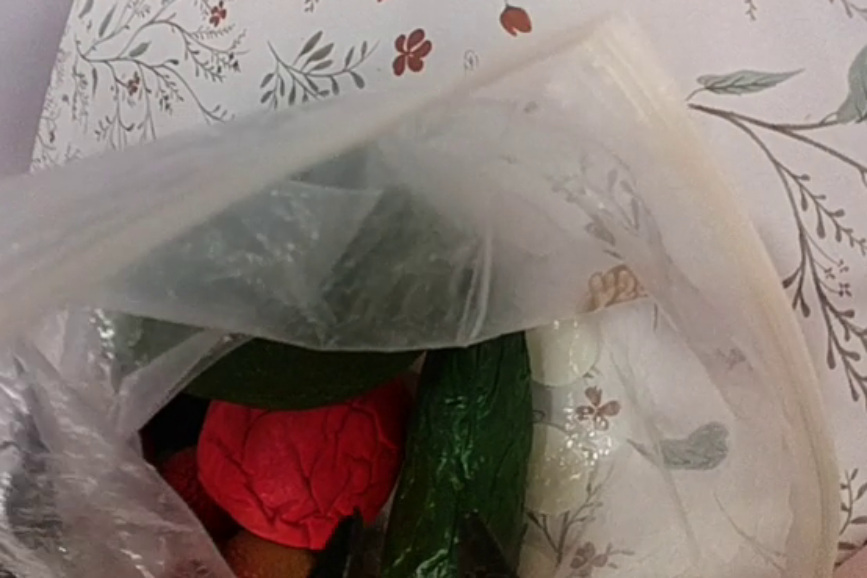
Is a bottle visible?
No
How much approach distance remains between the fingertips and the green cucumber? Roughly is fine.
39 mm
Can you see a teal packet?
No
